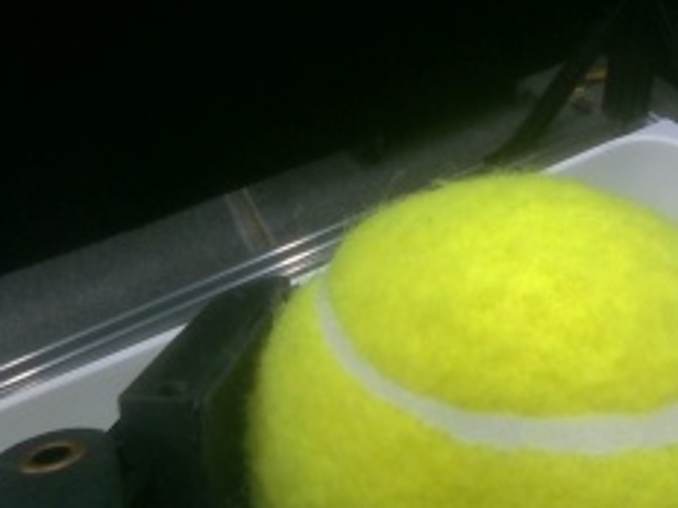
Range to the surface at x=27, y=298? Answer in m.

1.354 meters.

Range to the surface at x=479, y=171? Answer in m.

1.406 meters.

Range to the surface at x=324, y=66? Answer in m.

1.088 meters.

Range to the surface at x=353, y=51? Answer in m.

1.092 meters.

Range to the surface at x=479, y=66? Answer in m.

1.230 meters.

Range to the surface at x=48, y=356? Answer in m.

1.228 meters.

